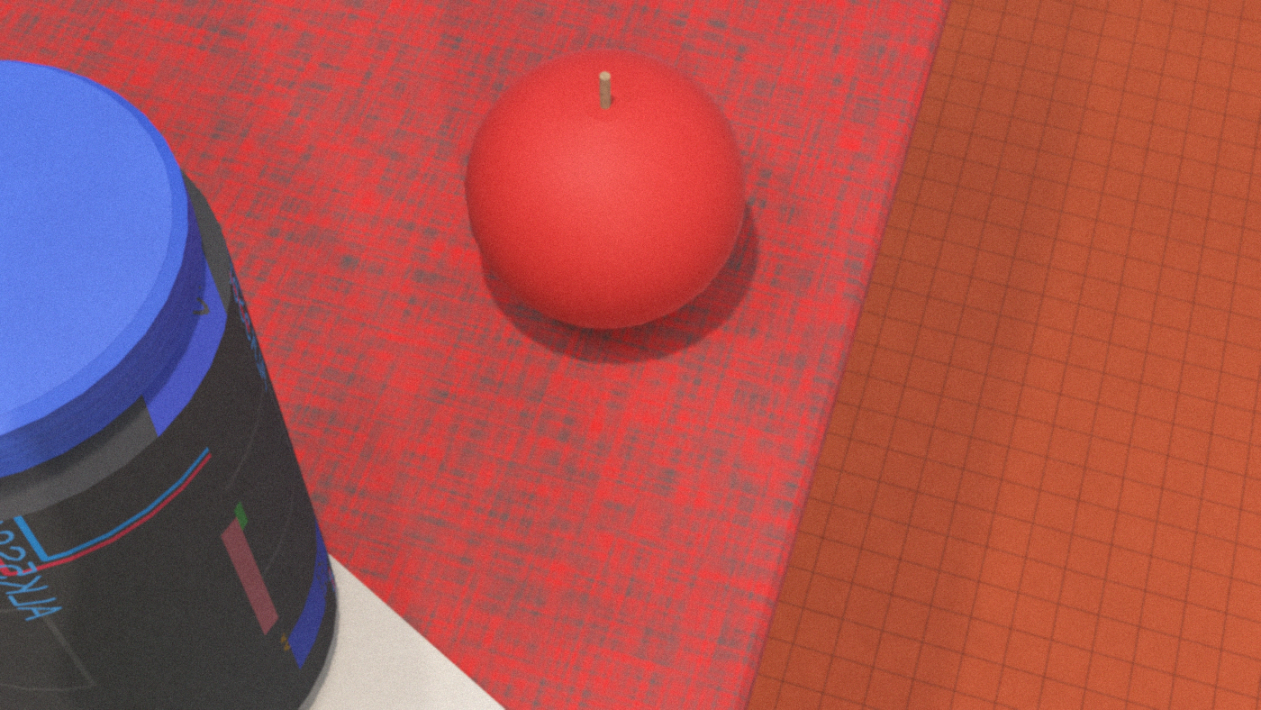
[request] Compare the depth of the surface at (x=99, y=475) and the surface at (x=635, y=95); which is closer to the camera?
[reply] the surface at (x=99, y=475)
[request] Compare the depth of the surface at (x=903, y=40) and the surface at (x=1247, y=450); which is closer to the camera?
[reply] the surface at (x=903, y=40)
[request] Compare the depth of the surface at (x=218, y=308) and the surface at (x=750, y=220); which is closer to the camera?
[reply] the surface at (x=218, y=308)
[request] From where this photo was taken, how far away is the surface at (x=1014, y=45)?
[reply] 132.3cm
[request] Please compute the straight-line distance between the surface at (x=1014, y=45) and the surface at (x=1247, y=450).
[reply] 37.0cm
